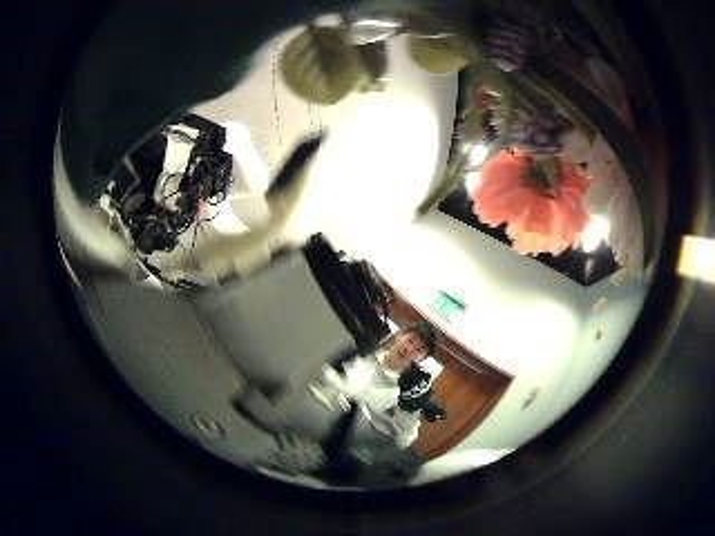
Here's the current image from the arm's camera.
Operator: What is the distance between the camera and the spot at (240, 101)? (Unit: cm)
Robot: 79.2 centimetres
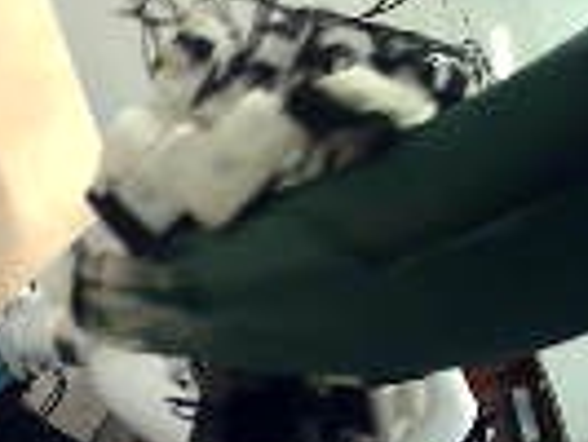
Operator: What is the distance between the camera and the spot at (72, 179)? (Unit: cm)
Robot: 55.5 centimetres
